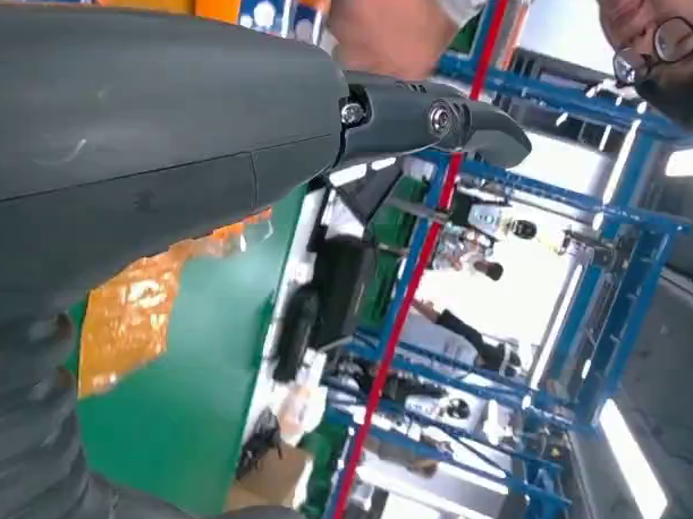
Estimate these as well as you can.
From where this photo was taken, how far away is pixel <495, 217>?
3482 mm
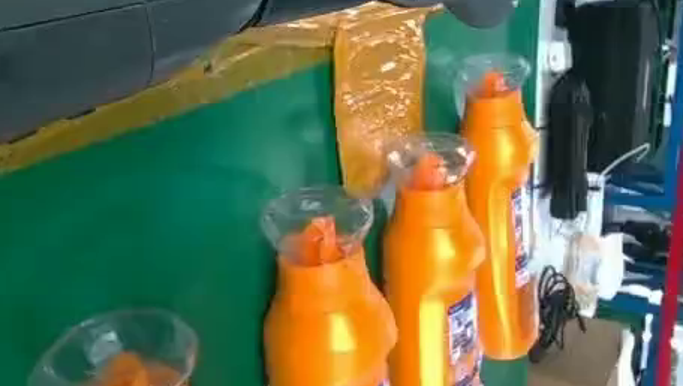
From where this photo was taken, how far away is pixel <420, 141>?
465 mm
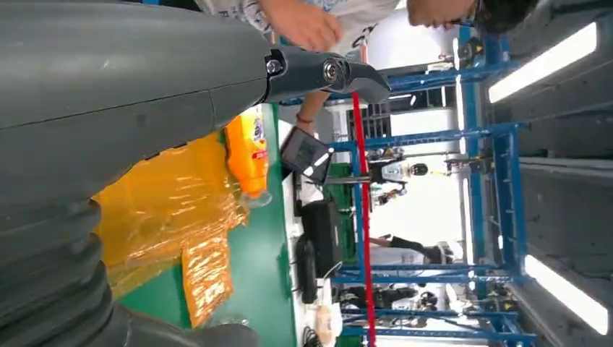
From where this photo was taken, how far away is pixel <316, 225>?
1026 mm
